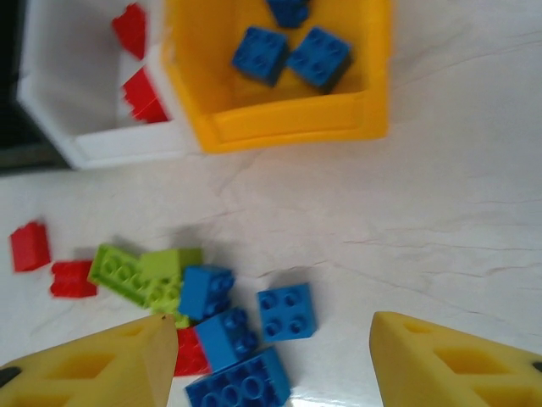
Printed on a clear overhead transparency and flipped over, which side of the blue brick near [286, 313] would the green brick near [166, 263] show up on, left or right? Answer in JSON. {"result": "right"}
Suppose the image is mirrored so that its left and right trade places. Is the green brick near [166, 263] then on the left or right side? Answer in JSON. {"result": "right"}
